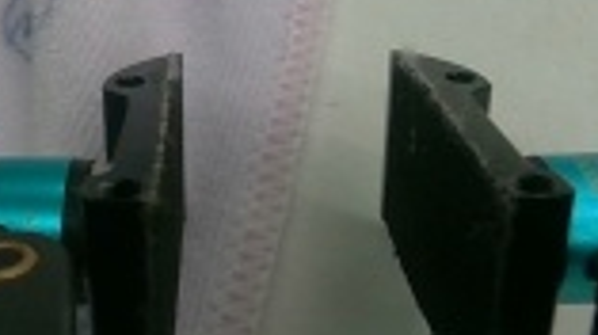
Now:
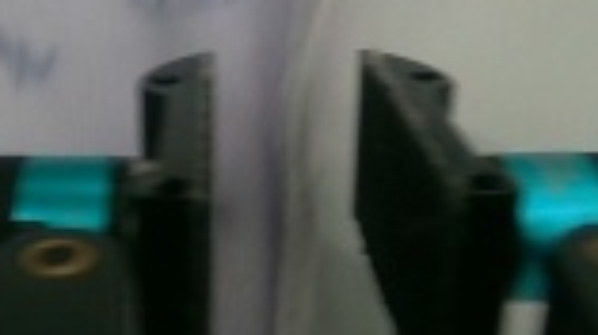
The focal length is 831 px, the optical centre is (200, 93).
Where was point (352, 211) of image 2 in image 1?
on the gripper
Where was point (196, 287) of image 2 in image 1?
on the gripper
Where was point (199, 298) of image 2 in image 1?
on the gripper
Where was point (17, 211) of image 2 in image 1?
on the gripper
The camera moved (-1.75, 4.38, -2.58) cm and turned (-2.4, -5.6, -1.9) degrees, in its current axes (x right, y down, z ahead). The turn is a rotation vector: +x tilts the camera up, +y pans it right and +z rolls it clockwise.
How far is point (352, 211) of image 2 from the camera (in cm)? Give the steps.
Match in image 1: it moves with the camera, so can't triangulate
Depth by eye ≈ 9.6 cm
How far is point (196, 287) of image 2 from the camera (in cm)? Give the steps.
Match in image 1: it moves with the camera, so can't triangulate
Depth by eye ≈ 7.5 cm
